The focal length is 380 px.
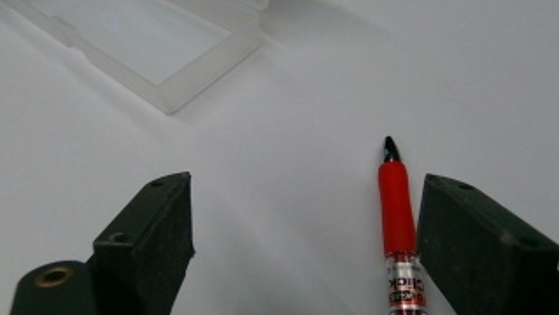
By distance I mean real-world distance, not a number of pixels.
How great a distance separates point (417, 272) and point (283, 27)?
15.8 centimetres

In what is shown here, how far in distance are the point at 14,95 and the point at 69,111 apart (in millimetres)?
38

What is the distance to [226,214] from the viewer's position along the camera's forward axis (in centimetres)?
15.2

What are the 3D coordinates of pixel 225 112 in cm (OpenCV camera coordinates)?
(-2.7, -2.2, 18.6)

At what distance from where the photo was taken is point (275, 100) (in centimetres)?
18.9

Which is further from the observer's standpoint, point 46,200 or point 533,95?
point 533,95

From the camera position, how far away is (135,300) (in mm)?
67

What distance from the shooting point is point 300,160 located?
167 mm

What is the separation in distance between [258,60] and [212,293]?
0.415 ft

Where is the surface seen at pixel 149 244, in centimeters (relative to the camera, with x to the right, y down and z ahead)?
(-2.4, 1.6, 7.0)

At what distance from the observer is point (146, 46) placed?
0.220 metres

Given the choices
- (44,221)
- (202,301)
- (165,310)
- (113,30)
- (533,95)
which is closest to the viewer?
(165,310)

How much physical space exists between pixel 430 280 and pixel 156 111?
0.469ft

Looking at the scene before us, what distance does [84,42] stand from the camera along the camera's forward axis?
208 millimetres

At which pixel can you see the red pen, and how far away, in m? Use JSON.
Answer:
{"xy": [398, 214], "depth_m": 0.139}

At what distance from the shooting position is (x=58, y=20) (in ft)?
0.723

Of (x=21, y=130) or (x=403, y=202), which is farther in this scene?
(x=21, y=130)

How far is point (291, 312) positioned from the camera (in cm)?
12.8

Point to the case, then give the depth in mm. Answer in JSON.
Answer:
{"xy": [134, 30], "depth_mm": 230}
